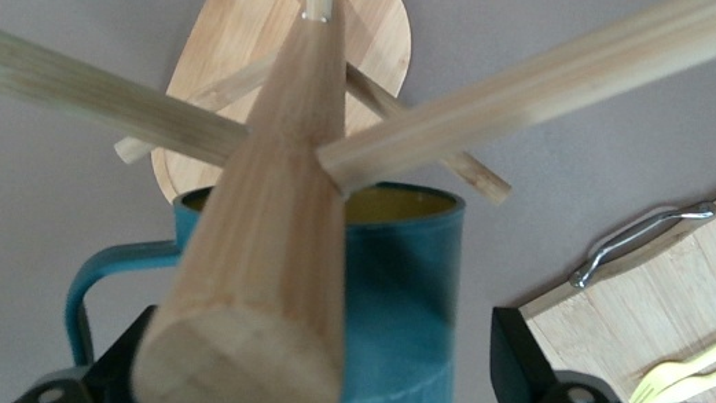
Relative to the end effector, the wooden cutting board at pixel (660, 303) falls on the right.
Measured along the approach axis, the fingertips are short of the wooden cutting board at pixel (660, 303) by 0.244 m.
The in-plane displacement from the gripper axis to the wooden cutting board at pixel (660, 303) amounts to 0.240 m to the right and 0.090 m down.
